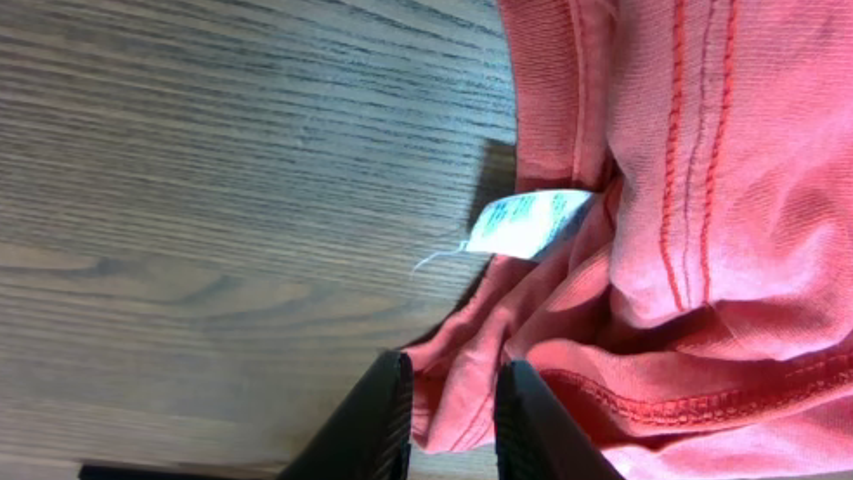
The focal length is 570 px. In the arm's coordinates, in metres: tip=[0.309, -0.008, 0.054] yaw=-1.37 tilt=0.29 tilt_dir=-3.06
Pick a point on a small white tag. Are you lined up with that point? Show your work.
Small white tag: pixel (531, 220)
Going straight down, the gripper lands at: (464, 144)
Error right in the image: about 0.019 m
Error up in the image: about -0.022 m
Image right, in the arm's axes = (cos(yaw), sin(yaw)) = (cos(-1.37), sin(-1.37)) = (0.199, -0.980)
Image up, in the arm's axes = (-sin(yaw), cos(yaw)) = (0.980, 0.199)
Move = error right * image right + error up * image up = 0.019 * (0.199, -0.980) + (-0.022) * (0.980, 0.199) = (-0.018, -0.023) m
New position = tip + move = (0.309, -0.008) + (-0.018, -0.023) = (0.291, -0.031) m
Length of the move = sqrt((-0.018)^2 + (-0.023)^2) = 0.029 m
Lined up (within 0.02 m)? 0.029 >= 0.02, so no
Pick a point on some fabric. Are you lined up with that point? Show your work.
Fabric: pixel (758, 12)
Going straight down, the gripper lands at: (464, 144)
Error right in the image: about 0.047 m
Error up in the image: about 0.050 m
Image right, in the arm's axes = (cos(yaw), sin(yaw)) = (cos(-1.37), sin(-1.37)) = (0.199, -0.980)
Image up, in the arm's axes = (-sin(yaw), cos(yaw)) = (0.980, 0.199)
Move = error right * image right + error up * image up = 0.047 * (0.199, -0.980) + 0.050 * (0.980, 0.199) = (0.058, -0.036) m
New position = tip + move = (0.309, -0.008) + (0.058, -0.036) = (0.367, -0.044) m
Length of the move = sqrt(0.058^2 + (-0.036)^2) = 0.068 m
Lined up (within 0.02 m)? 0.068 >= 0.02, so no
